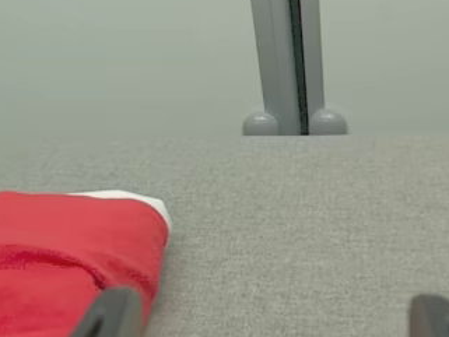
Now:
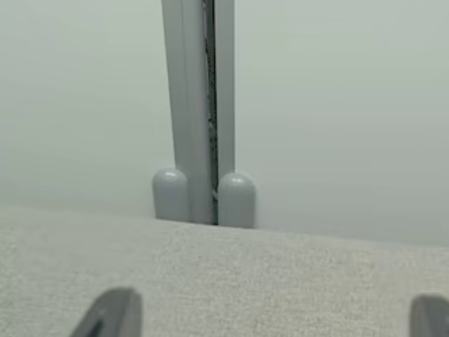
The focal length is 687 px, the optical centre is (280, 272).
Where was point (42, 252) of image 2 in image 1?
[177, 162]
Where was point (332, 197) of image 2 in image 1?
[424, 122]
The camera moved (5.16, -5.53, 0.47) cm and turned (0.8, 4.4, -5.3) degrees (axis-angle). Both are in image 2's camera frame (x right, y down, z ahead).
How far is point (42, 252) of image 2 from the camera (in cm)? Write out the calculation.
Match in image 1: (177, 162)
Lens distortion: small
With the camera's turn undone = (177, 162) rotated by (-0.8, -4.4, 5.3) degrees = (133, 159)
Parallax in y = 159 - 252 = -93 px
Pixels from centre = 159 - 272 = -113 px
Depth = (focal length * move down - pixels from centre * move ahead) / parallax = (687 * (-5.53) - (-113) * 0.47) / (-93) = (-3799.11 - (-53.11)) / (-93) = -3746 / (-93) = 40.3 cm
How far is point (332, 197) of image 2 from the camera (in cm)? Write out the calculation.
Match in image 1: (424, 122)
Lens distortion: small
With the camera's turn undone = (424, 122) rotated by (-0.8, -4.4, 5.3) degrees = (382, 145)
Parallax in y = 145 - 197 = -52 px
Pixels from centre = 145 - 272 = -127 px
Depth = (focal length * move down - pixels from centre * move ahead) / parallax = (687 * (-5.53) - (-127) * 0.47) / (-52) = (-3799.11 - (-59.69)) / (-52) = -3739.42 / (-52) = 71.9 cm
